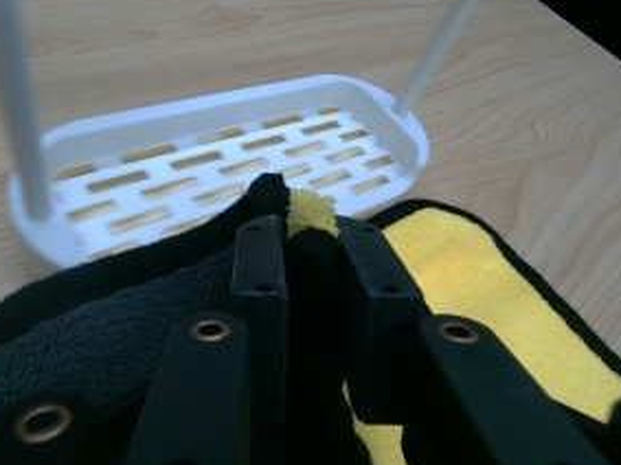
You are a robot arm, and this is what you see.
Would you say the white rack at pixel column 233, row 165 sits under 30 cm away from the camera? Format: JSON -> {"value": true}
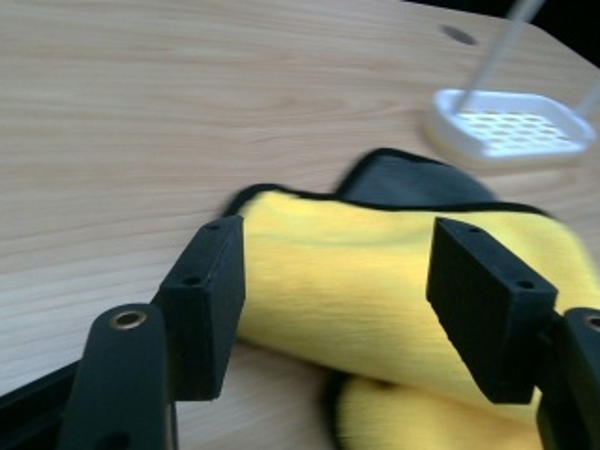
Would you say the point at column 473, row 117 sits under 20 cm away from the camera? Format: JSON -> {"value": false}
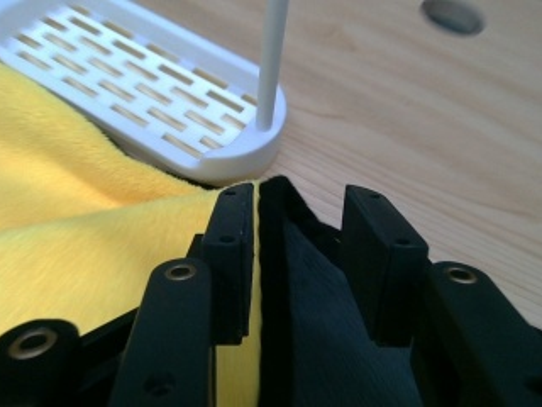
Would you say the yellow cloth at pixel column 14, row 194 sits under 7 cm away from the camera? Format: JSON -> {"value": false}
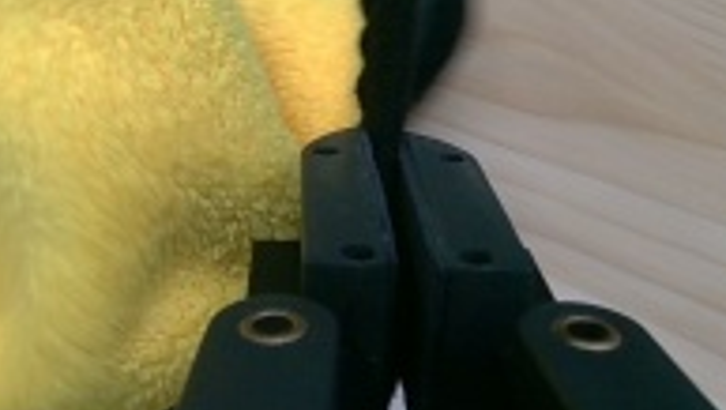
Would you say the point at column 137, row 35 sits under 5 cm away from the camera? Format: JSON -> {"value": false}
